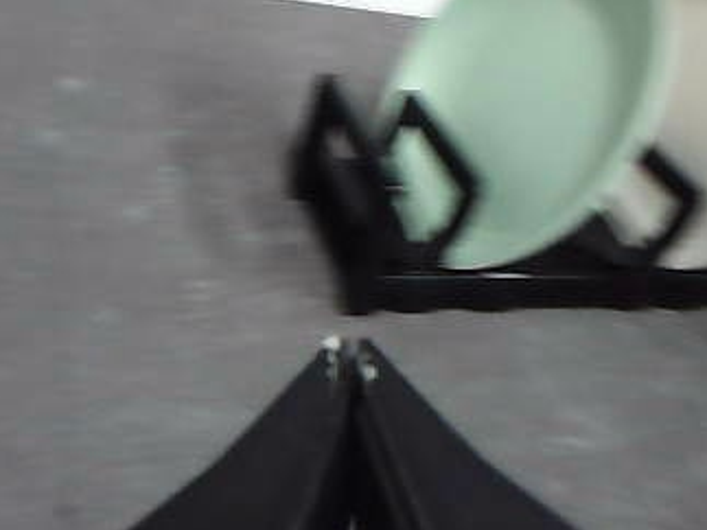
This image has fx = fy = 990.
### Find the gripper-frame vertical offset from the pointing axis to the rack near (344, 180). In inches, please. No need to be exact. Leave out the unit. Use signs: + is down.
5

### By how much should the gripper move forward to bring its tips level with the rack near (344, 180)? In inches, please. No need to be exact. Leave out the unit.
15

